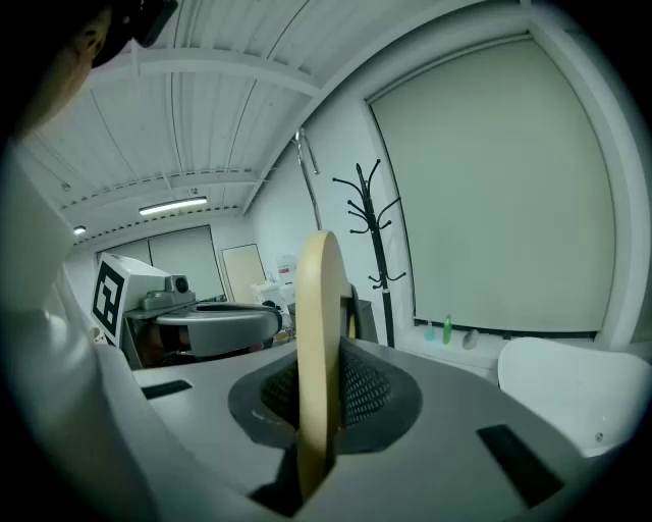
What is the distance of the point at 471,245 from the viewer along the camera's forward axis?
2.609 ft

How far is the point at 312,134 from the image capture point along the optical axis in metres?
1.42

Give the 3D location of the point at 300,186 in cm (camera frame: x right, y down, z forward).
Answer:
(-35.0, -93.8, 182.7)

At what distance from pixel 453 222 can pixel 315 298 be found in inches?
46.62

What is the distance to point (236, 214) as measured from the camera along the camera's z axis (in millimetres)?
3870

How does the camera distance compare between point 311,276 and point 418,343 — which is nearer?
point 311,276

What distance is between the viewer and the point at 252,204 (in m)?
3.49

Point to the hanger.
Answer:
[318, 327]

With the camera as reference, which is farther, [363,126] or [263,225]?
[263,225]

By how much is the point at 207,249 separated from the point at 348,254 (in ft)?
13.01

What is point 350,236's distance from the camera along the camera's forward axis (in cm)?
137.5

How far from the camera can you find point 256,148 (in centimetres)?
179.9

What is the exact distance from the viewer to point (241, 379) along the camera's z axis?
0.05 m

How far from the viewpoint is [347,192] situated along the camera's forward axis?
1.28 metres

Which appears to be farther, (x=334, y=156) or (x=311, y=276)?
(x=334, y=156)

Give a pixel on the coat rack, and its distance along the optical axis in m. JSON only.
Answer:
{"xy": [375, 236], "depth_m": 0.849}

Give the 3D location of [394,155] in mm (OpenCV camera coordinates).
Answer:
(528, -824, 1022)

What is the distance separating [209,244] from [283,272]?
2.87 metres

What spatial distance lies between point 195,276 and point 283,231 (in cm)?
298.6
